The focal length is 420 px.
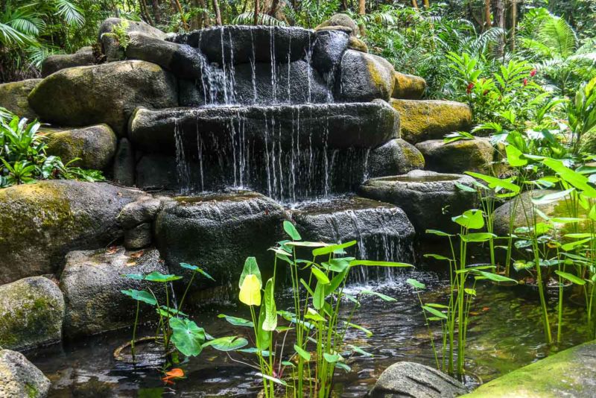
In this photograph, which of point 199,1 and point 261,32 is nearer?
point 261,32

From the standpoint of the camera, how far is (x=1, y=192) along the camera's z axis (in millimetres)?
3666

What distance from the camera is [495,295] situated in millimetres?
3836

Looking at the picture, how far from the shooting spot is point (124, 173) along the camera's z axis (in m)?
5.62

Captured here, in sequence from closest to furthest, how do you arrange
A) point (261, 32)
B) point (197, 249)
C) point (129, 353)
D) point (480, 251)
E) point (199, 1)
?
1. point (129, 353)
2. point (197, 249)
3. point (480, 251)
4. point (261, 32)
5. point (199, 1)

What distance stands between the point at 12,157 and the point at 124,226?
154cm

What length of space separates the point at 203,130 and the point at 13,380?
3606mm

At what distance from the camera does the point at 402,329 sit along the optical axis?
3.26m

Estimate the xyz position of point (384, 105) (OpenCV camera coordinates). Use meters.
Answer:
(1.22, -1.32, 5.90)

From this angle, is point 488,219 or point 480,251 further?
point 480,251

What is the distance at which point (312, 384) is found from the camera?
227 cm

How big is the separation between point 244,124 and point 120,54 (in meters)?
2.61

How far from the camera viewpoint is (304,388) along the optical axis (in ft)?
7.31

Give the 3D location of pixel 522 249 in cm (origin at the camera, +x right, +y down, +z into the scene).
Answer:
(228, 51, 424)

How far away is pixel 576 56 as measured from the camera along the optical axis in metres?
11.5

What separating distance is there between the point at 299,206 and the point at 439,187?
5.63 feet

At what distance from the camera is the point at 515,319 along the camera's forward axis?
10.7 ft

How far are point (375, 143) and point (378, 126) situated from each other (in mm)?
340

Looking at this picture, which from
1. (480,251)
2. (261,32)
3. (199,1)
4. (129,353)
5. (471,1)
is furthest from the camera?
(471,1)

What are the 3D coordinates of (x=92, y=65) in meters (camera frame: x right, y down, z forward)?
(-2.88, -1.86, 5.87)

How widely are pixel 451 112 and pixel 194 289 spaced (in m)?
5.46

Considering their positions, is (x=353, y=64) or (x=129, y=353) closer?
(x=129, y=353)

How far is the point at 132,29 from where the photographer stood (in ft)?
24.1
